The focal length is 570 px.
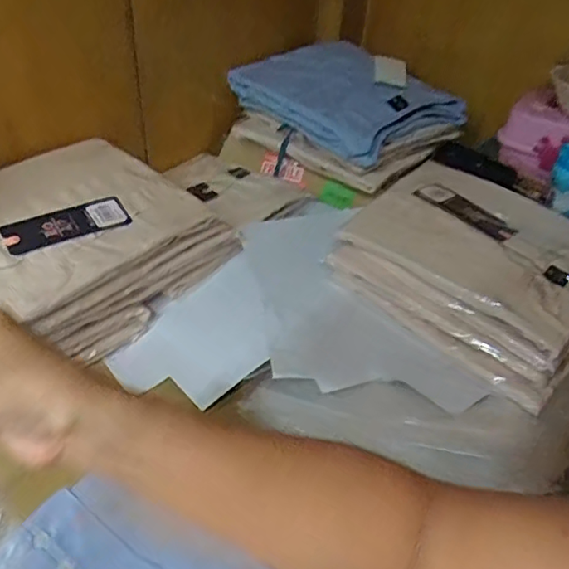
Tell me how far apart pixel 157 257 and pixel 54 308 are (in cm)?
12.2

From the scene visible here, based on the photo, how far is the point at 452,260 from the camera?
601 millimetres

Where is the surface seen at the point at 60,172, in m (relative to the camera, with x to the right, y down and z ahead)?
(-0.248, -0.125, 0.631)

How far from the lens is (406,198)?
664mm

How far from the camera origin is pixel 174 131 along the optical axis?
2.903 ft

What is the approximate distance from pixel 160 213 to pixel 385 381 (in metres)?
0.294

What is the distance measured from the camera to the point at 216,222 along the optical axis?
64.5cm

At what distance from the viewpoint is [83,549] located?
42.1 cm

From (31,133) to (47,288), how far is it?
0.277 m

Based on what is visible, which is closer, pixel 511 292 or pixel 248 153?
pixel 511 292

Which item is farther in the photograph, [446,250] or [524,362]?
[446,250]

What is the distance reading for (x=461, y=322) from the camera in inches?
22.79

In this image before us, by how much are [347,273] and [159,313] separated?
21.5 centimetres

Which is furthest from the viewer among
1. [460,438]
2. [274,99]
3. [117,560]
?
[274,99]

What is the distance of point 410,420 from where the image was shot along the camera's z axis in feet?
1.642

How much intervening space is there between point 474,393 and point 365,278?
0.166 meters

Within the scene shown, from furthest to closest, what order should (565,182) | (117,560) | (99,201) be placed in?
(565,182) > (99,201) > (117,560)

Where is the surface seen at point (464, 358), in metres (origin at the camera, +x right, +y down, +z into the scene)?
(0.183, 0.075, 0.578)

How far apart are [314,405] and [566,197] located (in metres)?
0.436

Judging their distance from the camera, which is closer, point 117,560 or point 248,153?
point 117,560

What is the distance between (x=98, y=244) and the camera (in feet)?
1.835

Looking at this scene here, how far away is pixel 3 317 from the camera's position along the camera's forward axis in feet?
0.906

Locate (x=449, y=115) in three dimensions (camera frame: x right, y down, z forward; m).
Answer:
(0.232, -0.238, 0.801)
